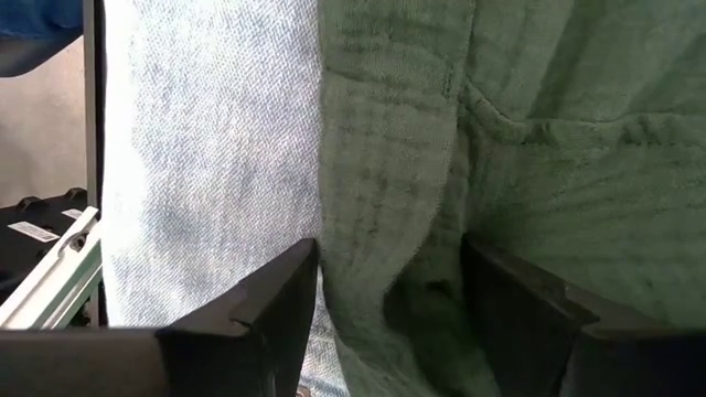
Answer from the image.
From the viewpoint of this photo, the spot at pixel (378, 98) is 3 in away.
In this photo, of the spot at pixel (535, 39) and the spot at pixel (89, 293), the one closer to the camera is the spot at pixel (535, 39).
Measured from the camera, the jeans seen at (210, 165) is 4 in away.
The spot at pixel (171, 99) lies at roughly 4 in from the camera.
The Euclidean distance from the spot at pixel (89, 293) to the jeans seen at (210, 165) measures 6 in.
